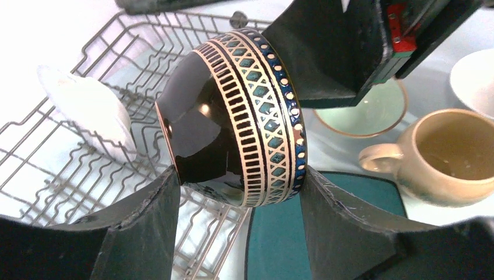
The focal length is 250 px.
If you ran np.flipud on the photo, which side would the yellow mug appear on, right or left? Right
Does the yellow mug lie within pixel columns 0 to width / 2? No
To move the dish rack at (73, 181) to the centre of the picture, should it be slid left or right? Right
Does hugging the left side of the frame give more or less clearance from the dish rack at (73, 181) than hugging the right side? Less
